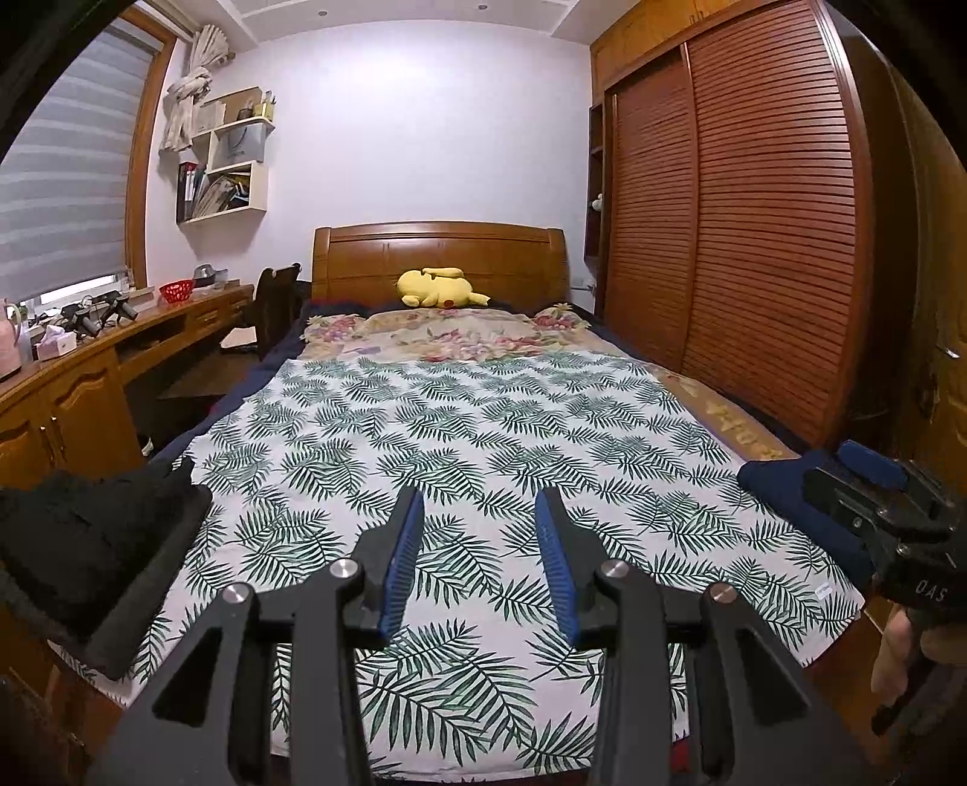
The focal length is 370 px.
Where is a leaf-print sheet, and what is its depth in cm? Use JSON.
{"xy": [459, 423], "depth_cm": 83.7}
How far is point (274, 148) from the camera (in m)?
1.57
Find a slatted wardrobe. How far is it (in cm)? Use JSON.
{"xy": [755, 241], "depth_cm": 79.7}
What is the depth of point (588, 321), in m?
1.79
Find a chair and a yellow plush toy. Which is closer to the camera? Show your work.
Chair: pixel (275, 302), depth ≈ 135.0 cm
Yellow plush toy: pixel (437, 287), depth ≈ 180.6 cm
Depths: 135.0 < 180.6
Answer: chair
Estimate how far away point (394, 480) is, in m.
0.62
